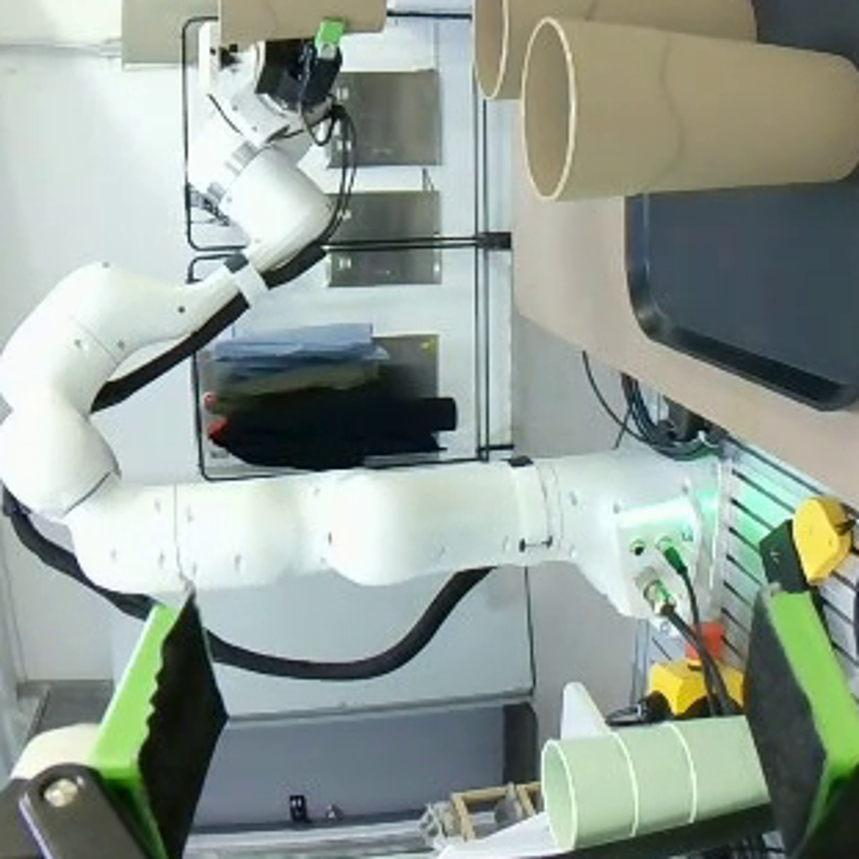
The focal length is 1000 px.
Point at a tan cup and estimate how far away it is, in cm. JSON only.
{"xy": [633, 109], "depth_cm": 42.5}
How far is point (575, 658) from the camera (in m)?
3.793
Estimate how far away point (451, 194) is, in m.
4.266
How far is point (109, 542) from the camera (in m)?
0.928
